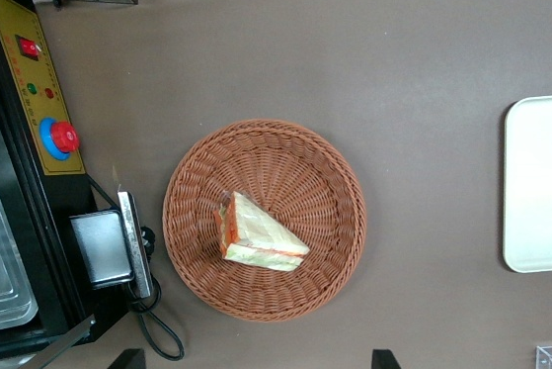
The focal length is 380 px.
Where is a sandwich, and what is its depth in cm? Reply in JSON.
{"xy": [258, 234], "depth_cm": 50.3}
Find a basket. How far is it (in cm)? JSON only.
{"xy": [308, 157], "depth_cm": 55.9}
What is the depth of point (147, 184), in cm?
59.5
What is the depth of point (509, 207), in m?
0.588
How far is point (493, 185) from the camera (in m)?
0.585
